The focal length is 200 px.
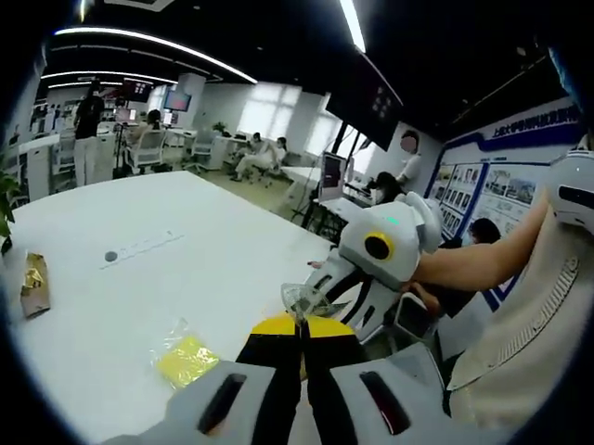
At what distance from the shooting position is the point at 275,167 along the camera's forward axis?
3985mm

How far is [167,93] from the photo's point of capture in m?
2.262

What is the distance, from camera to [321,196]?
0.927 metres

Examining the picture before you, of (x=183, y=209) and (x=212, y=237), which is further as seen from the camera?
(x=183, y=209)

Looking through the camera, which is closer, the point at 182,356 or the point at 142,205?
the point at 182,356

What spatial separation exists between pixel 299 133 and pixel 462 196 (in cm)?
401.2

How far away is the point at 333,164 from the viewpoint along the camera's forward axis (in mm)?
993

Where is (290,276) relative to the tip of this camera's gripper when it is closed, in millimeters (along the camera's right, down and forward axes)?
(-26, 104, 420)

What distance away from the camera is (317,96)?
4.339 metres

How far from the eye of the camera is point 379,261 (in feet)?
0.502

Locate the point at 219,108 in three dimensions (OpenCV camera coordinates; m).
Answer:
(-2.599, -3.625, 5.123)

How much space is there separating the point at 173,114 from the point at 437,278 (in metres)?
4.137

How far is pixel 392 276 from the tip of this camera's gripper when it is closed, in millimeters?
86

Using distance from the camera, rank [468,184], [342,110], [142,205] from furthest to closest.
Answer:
[468,184], [342,110], [142,205]

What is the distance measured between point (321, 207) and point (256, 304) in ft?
1.942

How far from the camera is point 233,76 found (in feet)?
14.974

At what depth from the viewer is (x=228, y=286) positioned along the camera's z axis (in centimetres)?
42.9

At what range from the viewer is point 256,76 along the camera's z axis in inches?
173.28

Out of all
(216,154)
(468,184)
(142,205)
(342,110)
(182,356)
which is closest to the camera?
(182,356)

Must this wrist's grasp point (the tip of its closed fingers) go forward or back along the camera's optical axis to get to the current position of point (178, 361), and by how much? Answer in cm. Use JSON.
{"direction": "forward", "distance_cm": 6.6}

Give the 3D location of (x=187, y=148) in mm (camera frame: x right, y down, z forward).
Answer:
(-2390, -1547, 3416)

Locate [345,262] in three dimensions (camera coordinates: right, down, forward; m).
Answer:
(0.044, 0.039, 0.186)

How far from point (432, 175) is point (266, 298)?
4655 millimetres

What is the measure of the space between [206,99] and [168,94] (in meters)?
3.600

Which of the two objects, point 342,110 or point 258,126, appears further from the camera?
point 258,126

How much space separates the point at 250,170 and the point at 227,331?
165.18 inches

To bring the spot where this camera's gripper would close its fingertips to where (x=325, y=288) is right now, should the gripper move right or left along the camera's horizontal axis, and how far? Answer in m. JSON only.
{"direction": "right", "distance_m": 0.025}
